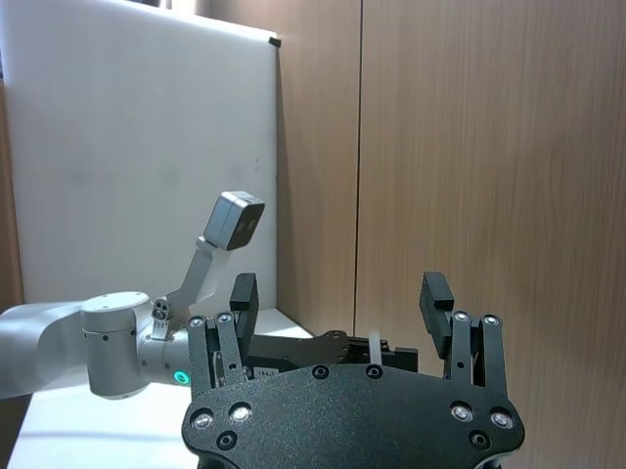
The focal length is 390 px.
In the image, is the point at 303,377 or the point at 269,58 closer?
the point at 303,377

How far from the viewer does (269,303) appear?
100.6cm

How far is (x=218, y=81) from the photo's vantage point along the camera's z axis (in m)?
0.829

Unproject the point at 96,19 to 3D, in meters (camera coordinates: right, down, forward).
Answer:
(-0.404, -0.399, 0.703)

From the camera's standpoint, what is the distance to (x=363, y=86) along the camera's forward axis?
61.1 cm

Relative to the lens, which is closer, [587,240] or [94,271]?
[587,240]

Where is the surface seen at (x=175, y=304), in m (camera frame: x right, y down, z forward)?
(-0.115, 0.058, 0.316)

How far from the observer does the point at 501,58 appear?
398 mm

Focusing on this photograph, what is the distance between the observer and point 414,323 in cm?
55.5

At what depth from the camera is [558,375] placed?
375mm

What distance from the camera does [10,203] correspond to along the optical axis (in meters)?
0.697

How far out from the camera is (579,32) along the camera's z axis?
0.333m

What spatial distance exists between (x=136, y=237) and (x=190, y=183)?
16.3cm

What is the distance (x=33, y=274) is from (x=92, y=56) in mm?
433

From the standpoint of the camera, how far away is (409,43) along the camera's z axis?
20.16 inches

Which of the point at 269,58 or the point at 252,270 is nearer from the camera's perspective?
the point at 269,58

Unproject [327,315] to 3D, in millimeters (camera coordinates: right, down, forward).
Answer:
(25, 165, 782)

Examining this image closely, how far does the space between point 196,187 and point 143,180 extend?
109 millimetres

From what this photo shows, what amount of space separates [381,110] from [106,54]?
54.2 centimetres

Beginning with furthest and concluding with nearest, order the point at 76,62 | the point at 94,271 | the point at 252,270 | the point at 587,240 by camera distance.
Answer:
the point at 252,270 → the point at 94,271 → the point at 76,62 → the point at 587,240

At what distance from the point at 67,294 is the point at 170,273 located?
0.664ft

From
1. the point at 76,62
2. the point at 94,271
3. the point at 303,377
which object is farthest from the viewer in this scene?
the point at 94,271

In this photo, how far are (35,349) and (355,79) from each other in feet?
1.820
